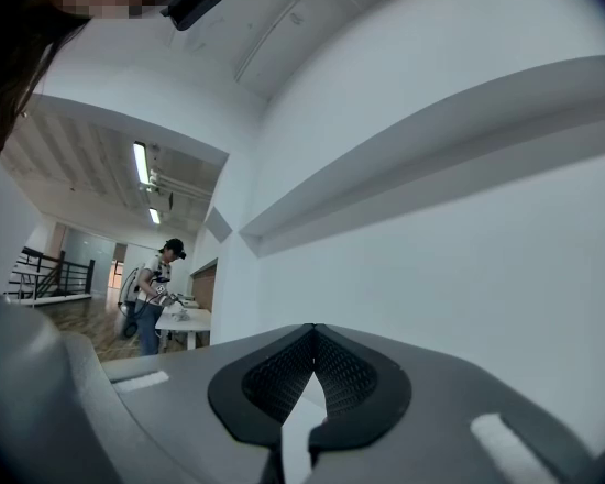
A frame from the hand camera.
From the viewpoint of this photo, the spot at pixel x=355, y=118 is 0.40 m away.
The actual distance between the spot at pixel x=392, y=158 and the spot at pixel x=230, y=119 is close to 1.52 m.
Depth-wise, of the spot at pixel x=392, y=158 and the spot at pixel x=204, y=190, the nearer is the spot at pixel x=392, y=158.
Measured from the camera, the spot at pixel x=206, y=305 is 2.55 m away.
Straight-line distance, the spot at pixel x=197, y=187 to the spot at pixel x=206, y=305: 2.51 m.
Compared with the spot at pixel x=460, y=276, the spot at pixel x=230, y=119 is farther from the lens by 0.98 m.
